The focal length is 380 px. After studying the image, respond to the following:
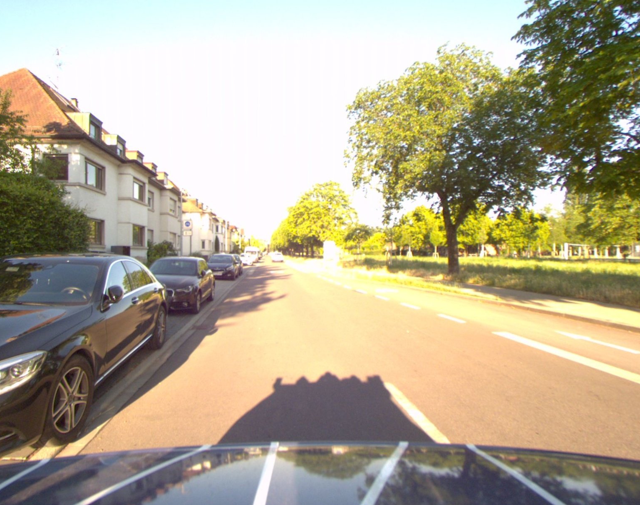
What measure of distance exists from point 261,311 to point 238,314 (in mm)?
771

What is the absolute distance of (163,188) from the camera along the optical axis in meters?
30.6

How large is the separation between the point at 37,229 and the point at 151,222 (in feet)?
67.7

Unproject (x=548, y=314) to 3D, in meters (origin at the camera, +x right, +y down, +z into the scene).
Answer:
(5.09, 1.40, 9.41)

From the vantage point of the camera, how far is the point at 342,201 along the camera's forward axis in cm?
5627

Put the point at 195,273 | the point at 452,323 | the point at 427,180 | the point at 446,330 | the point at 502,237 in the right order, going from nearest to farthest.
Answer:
the point at 446,330 → the point at 452,323 → the point at 195,273 → the point at 427,180 → the point at 502,237

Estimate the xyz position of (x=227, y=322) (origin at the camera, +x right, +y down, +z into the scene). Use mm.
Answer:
(-2291, 1703, 9013)

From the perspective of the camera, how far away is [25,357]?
8.27 feet

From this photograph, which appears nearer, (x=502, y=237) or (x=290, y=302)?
(x=290, y=302)

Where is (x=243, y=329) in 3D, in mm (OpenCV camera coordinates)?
(-1732, 1687, 8182)

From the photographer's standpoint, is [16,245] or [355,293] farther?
[355,293]

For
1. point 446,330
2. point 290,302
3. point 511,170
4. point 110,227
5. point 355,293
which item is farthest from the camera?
point 110,227

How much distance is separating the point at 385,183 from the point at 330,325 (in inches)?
470

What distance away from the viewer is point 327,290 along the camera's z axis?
52.3ft

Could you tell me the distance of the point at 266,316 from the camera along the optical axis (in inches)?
382

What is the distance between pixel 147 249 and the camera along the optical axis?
2506 centimetres

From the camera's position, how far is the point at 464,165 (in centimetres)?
1554

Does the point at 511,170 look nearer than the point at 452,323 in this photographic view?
No

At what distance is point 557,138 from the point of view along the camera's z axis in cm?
1094

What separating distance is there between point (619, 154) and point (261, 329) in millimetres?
9640

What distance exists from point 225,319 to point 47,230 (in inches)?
205

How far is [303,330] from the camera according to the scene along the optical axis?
8.10 meters

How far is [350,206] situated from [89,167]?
40450mm
